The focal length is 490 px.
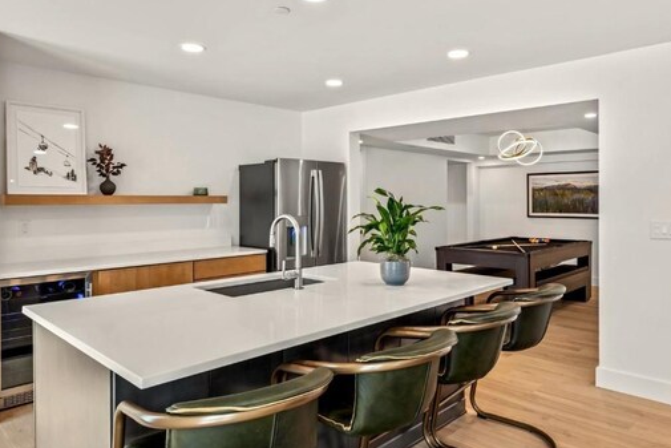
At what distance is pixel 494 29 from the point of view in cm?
295

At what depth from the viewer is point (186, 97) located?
191 inches

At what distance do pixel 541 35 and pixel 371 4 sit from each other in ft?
3.96

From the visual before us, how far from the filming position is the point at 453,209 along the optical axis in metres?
9.41

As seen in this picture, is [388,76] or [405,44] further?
[388,76]

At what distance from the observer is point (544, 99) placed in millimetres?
3761

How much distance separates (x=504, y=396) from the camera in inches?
133

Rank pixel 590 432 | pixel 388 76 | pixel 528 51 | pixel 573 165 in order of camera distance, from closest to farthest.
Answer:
pixel 590 432 < pixel 528 51 < pixel 388 76 < pixel 573 165

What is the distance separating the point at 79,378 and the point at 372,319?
1156 millimetres

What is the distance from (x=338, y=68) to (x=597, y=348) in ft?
11.1

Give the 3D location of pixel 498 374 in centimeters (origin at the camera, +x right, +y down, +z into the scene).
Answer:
(129, 118, 382)

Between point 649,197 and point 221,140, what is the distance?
3.92 m

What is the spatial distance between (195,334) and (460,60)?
284 cm

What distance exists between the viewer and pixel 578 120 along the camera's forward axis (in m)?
4.49

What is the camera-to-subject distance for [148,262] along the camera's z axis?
391 cm

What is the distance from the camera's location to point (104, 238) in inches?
171

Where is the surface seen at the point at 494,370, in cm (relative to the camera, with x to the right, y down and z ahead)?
(129, 118, 392)

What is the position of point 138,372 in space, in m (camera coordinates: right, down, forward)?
(-0.56, 0.42, 1.41)

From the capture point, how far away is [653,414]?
3.10 meters

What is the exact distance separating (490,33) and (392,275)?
1.67 m

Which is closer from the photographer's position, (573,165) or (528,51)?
(528,51)

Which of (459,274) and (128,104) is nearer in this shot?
(459,274)

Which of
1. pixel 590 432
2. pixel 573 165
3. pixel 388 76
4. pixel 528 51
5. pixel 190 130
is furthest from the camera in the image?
pixel 573 165
